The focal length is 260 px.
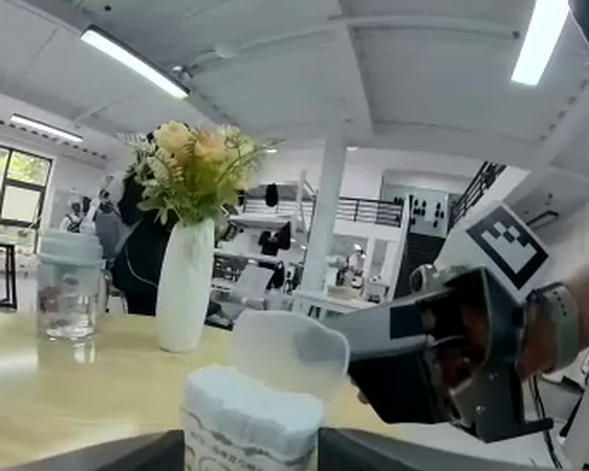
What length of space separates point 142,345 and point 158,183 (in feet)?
0.757

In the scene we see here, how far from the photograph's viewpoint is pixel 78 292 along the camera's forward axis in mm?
282

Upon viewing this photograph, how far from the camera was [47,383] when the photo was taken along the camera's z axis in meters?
0.154

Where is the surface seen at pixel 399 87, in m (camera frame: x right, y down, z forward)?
(1.099, -1.582, 2.644)

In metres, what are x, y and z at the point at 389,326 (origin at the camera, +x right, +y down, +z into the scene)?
(0.057, 0.051, 0.144)

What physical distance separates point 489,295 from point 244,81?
136.04 inches

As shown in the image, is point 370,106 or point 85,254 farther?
point 370,106

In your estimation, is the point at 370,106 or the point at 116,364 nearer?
the point at 116,364

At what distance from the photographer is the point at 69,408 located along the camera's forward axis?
13.6 cm

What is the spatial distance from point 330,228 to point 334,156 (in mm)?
958

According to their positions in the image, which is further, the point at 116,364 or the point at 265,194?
the point at 265,194

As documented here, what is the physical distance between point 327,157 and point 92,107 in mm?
3610

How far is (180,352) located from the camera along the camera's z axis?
1.052ft

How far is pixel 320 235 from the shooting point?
3.286m

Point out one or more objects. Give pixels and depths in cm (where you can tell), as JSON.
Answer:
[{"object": "cotton swab container", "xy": [251, 451], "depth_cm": 8.0}, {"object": "glass", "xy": [68, 292]}]

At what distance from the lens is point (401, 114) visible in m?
3.101

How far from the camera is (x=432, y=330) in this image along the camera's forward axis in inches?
5.63

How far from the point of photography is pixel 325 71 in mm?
2670
